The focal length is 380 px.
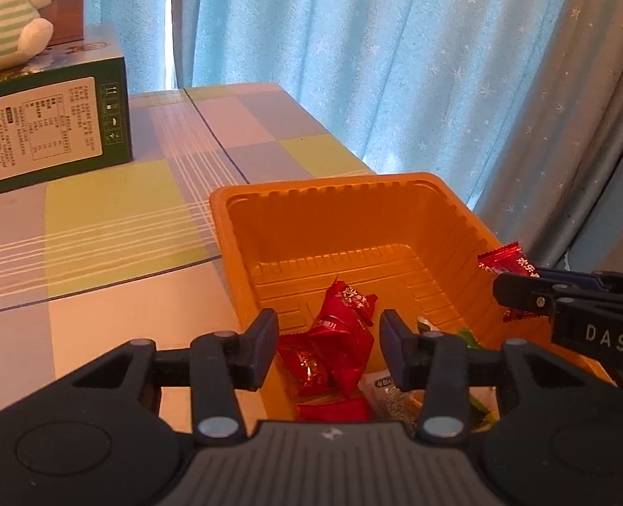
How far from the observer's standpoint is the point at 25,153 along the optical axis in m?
0.325

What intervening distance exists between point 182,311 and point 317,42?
597 millimetres

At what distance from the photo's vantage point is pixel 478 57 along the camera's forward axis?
704 millimetres

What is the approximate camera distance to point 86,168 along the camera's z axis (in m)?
0.379

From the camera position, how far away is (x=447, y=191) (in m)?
0.340

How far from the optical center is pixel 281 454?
0.184 feet

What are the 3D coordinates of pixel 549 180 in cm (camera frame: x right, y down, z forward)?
(70.8, -20.8, 97.6)

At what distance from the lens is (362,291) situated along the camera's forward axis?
1.064 feet

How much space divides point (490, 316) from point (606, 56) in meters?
0.939

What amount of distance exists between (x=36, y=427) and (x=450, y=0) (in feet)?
2.864

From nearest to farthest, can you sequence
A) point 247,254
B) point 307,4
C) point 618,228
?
point 247,254, point 307,4, point 618,228

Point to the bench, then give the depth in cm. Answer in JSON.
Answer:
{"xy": [100, 228], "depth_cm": 32.5}

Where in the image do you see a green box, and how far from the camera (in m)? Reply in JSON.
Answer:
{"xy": [46, 126], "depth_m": 0.322}

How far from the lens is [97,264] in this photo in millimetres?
296

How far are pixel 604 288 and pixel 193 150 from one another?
1.440ft

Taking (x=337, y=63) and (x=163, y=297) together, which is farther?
(x=337, y=63)

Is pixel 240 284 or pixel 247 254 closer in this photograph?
pixel 240 284

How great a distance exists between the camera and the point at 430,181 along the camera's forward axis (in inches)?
13.70

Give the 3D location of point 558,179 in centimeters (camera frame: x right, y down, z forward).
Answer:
(73.3, -20.8, 96.0)

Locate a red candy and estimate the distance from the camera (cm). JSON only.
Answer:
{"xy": [504, 262], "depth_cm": 21.7}
